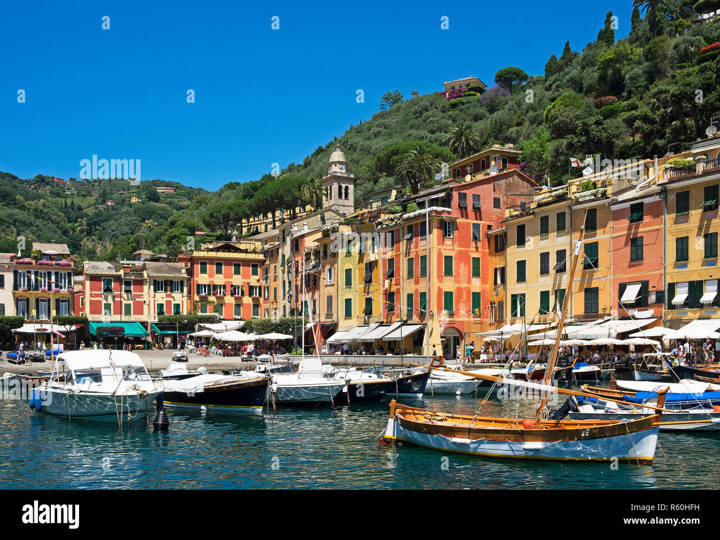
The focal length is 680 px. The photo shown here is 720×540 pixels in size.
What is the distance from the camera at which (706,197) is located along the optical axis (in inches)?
1731

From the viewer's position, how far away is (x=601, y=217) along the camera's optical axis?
5116 centimetres

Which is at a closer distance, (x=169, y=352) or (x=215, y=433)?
(x=215, y=433)

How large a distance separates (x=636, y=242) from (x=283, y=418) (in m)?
28.6

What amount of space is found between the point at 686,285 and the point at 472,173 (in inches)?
1281

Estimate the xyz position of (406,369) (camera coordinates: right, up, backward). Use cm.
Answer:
(336, -709, -4875)

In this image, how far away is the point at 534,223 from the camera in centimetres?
5723

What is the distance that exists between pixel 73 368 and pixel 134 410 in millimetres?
4603

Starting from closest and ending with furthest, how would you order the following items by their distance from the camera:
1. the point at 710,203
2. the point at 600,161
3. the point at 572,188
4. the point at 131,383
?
the point at 131,383 < the point at 710,203 < the point at 572,188 < the point at 600,161

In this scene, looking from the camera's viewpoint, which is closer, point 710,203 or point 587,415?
point 587,415

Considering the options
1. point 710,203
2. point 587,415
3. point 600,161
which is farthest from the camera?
point 600,161

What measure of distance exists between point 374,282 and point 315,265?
37.2ft

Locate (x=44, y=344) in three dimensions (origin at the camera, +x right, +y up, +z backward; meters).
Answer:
(-35.19, -8.36, -76.11)

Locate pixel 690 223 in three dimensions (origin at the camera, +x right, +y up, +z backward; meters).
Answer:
(21.76, 3.03, -44.75)

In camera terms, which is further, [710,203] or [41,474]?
[710,203]

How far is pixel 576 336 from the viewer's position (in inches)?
1864

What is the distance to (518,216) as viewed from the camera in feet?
192

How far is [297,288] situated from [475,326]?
25167 mm

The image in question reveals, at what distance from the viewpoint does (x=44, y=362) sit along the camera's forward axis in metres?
64.0

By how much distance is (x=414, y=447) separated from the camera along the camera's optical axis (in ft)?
83.9

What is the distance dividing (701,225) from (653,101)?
33.2m

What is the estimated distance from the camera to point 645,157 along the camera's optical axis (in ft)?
227

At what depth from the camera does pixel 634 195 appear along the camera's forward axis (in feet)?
160
